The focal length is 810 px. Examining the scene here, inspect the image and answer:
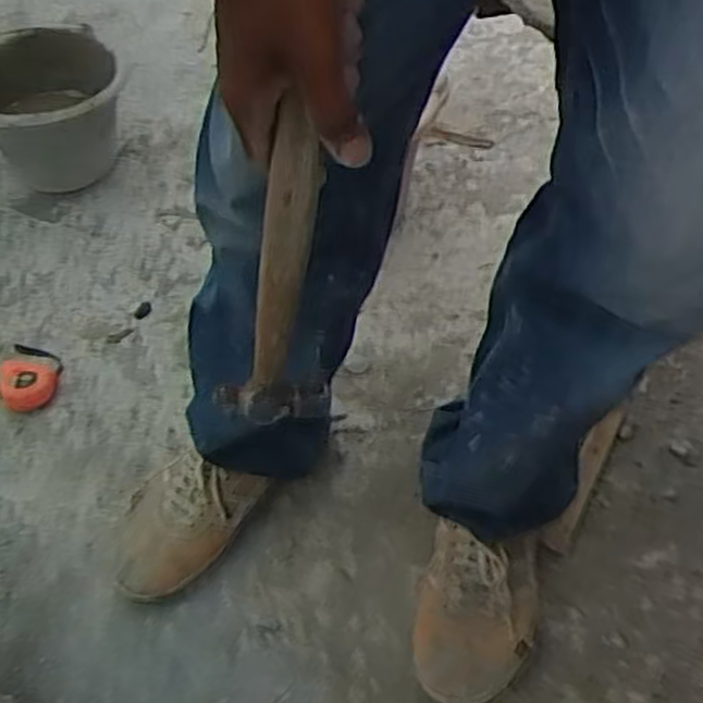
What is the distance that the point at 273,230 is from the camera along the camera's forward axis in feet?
1.646

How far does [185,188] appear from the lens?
4.135 feet

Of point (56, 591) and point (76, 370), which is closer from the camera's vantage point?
point (56, 591)

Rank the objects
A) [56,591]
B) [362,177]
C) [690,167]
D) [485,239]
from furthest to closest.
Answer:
1. [485,239]
2. [56,591]
3. [362,177]
4. [690,167]

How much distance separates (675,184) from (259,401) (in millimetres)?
290

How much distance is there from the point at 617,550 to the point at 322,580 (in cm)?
29.8

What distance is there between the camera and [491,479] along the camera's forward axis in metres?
0.630

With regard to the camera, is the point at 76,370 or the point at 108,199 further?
the point at 108,199

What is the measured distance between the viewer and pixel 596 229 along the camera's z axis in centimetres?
47.6

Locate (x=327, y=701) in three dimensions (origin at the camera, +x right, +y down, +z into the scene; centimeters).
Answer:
(-2.1, 30.4, 70.7)

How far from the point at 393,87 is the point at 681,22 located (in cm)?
18.1

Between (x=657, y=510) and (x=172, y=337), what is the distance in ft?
1.933

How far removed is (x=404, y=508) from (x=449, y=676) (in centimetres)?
17.7

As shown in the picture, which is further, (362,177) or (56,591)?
(56,591)

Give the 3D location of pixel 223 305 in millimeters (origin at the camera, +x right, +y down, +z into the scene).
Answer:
(-106, -38, 673)

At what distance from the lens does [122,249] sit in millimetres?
1100

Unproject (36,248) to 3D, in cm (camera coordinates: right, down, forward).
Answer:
(-41.9, -13.7, 107.4)

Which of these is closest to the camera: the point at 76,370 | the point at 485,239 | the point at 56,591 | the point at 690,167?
the point at 690,167

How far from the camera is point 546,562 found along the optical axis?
80.4cm

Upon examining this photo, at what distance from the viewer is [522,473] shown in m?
0.633

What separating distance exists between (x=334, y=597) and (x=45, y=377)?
0.393m

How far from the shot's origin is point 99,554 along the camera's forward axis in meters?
0.768

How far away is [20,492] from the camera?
0.797m
